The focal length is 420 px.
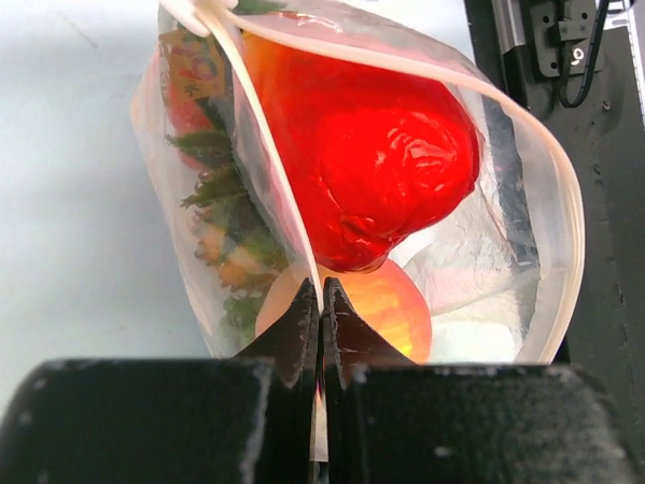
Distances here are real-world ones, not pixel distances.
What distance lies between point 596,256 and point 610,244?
0.018 metres

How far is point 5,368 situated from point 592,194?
0.483 metres

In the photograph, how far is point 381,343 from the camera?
0.089 meters

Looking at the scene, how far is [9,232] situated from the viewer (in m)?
0.284

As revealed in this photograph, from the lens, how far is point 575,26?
348 mm

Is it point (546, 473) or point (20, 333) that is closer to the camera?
point (546, 473)

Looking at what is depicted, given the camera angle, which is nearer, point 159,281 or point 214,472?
point 214,472

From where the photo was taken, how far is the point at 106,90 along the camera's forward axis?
0.971 ft

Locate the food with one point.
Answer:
(376, 151)

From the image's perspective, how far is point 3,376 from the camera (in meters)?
0.284

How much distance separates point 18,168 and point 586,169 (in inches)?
17.82

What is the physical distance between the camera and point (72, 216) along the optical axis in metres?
0.292

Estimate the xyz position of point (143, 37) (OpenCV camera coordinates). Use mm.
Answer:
(-130, -149, 301)

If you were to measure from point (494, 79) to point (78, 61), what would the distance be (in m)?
0.337

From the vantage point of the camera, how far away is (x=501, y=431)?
3.1cm

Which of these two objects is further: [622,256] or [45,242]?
[622,256]

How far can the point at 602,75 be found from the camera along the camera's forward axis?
37.1cm

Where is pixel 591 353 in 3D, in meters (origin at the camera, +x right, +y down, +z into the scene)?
(0.241, 0.100, 0.370)
